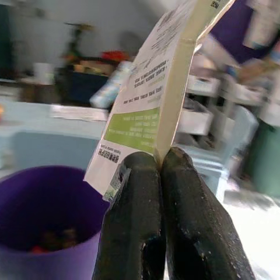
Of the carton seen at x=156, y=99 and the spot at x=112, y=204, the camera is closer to the spot at x=112, y=204.
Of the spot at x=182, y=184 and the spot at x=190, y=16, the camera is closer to the spot at x=182, y=184.
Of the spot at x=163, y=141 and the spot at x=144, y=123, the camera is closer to the spot at x=163, y=141.
